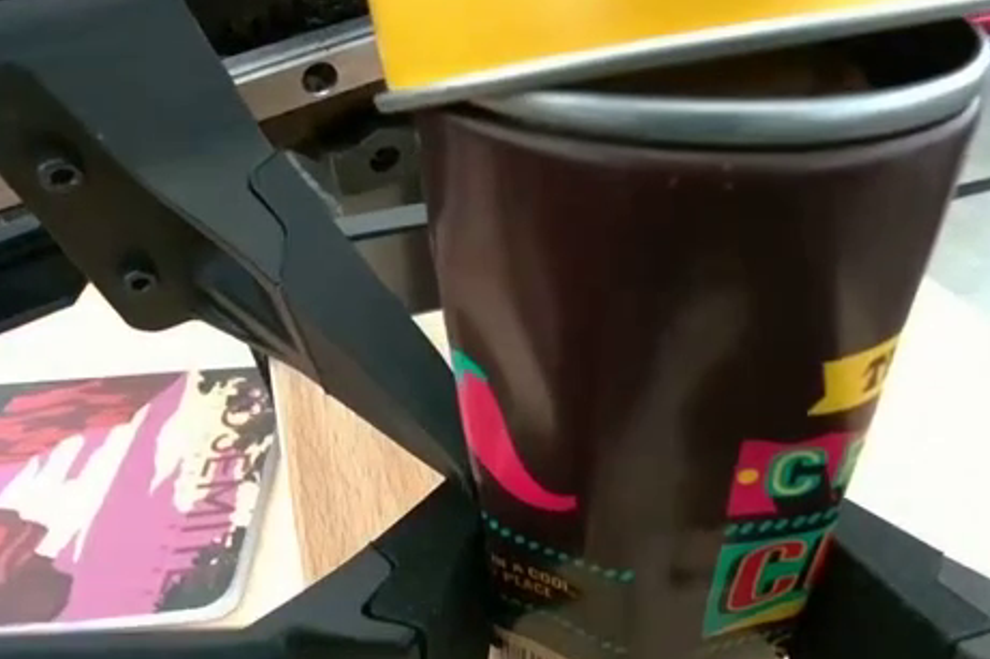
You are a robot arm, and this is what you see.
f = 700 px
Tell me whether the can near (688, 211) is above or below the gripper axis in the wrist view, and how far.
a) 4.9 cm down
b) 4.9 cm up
b
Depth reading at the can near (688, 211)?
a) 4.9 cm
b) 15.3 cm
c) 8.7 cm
a
